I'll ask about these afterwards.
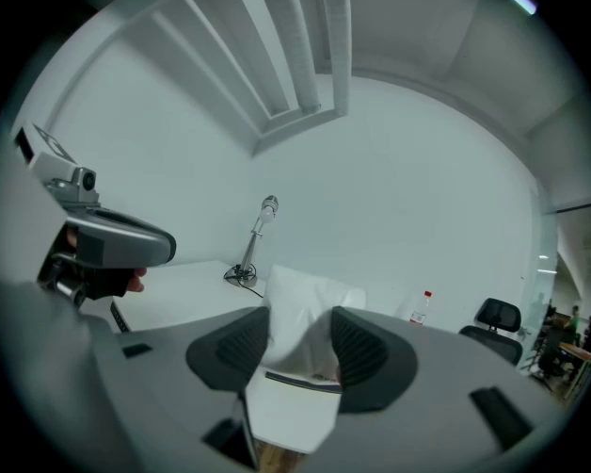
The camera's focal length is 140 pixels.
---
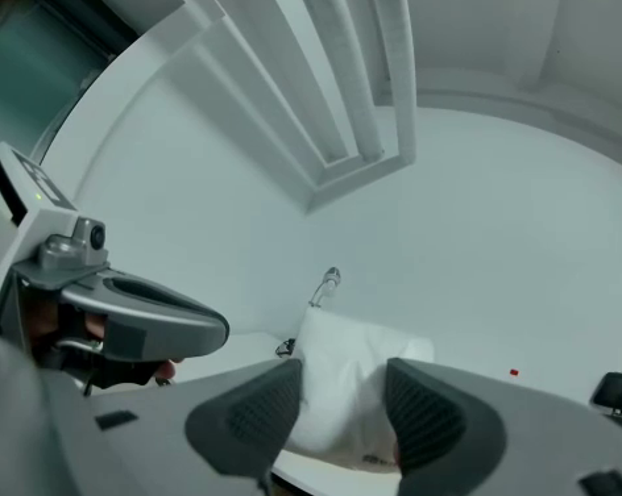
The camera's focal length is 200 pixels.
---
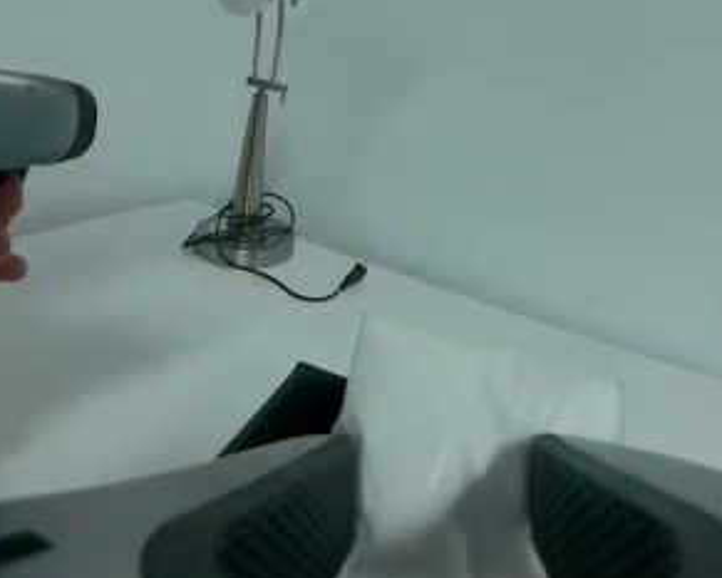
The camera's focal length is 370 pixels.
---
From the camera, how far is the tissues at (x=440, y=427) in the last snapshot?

The tissues at (x=440, y=427) in the last snapshot sits about 11.4 centimeters away.

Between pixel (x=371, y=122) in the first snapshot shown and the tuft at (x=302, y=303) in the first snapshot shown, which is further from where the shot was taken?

My answer is pixel (x=371, y=122) in the first snapshot shown.

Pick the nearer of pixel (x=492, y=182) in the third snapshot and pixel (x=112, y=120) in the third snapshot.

Looks like pixel (x=492, y=182) in the third snapshot.

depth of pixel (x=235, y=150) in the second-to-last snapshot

Approximately 73.6 centimeters.

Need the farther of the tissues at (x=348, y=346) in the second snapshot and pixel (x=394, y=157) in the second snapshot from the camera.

I think pixel (x=394, y=157) in the second snapshot.

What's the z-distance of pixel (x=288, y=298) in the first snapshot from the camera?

Pixel (x=288, y=298) in the first snapshot sits about 11.4 centimeters away.

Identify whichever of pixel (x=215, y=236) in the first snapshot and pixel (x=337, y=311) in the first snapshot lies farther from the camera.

It's pixel (x=215, y=236) in the first snapshot.

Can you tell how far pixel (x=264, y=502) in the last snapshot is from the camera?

Around 7.4 centimeters.

